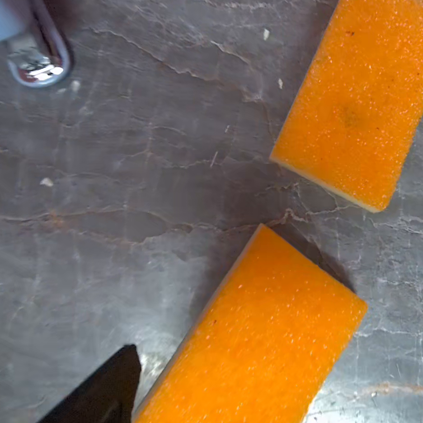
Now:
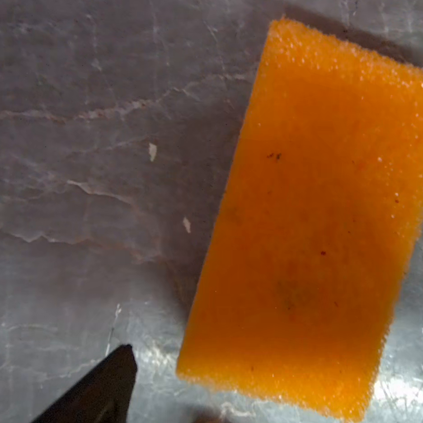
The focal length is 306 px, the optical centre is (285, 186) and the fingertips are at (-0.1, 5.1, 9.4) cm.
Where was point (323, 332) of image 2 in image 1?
[367, 144]
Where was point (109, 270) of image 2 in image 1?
[226, 102]
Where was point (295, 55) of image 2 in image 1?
out of view
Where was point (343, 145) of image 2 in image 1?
[389, 37]
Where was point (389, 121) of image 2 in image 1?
[416, 29]
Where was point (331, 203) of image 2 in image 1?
[379, 69]
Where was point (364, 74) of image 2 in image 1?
[404, 0]
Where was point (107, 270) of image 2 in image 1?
[225, 101]
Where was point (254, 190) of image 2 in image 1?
[336, 50]
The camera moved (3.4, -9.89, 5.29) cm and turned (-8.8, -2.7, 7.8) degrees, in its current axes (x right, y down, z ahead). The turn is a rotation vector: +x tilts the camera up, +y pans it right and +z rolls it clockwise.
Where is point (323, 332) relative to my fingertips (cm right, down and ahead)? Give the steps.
Match in image 1: (367, 144)
Lens distortion: small
With the camera's turn undone = (367, 144) rotated by (8.8, 2.7, -7.8) degrees = (376, 81)
Parallax in y = 81 - 332 = -251 px
Pixels from centre = 81 - 186 = -105 px
Depth = (focal length · move down - pixels from centre · move ahead) / parallax = (306 · (-9.89) - (-105) · 5.29) / (-251) = (-3026.34 - (-555.45)) / (-251) = -2470.89 / (-251) = 9.8 cm
Right of the camera ≈ 1.3 cm
Down from the camera ≈ 4.4 cm
Offset = (right, down, depth) - fingertips = (1.3, 4.4, 9.8) - (-0.1, 5.1, 9.4) = (1.4, -0.7, 0.4) cm
Between the fingers? maybe
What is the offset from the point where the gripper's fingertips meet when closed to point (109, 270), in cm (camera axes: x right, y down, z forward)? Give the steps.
Match in image 1: (226, 102)
Lens distortion: small
With the camera's turn undone = (226, 102) rotated by (8.8, 2.7, -7.8) degrees = (223, 58)
Parallax in y = 58 - 270 = -212 px
Pixels from centre = 58 - 186 = -128 px
Depth = (focal length · move down - pixels from centre · move ahead) / parallax = (306 · (-9.89) - (-128) · 5.29) / (-212) = (-3026.34 - (-677.12)) / (-212) = -2349.22 / (-212) = 11.1 cm
Right of the camera ≈ -6.4 cm
Down from the camera ≈ 2.8 cm
Offset = (right, down, depth) - fingertips = (-6.4, 2.8, 11.1) - (-0.1, 5.1, 9.4) = (-6.3, -2.3, 1.7) cm
Between the fingers? no
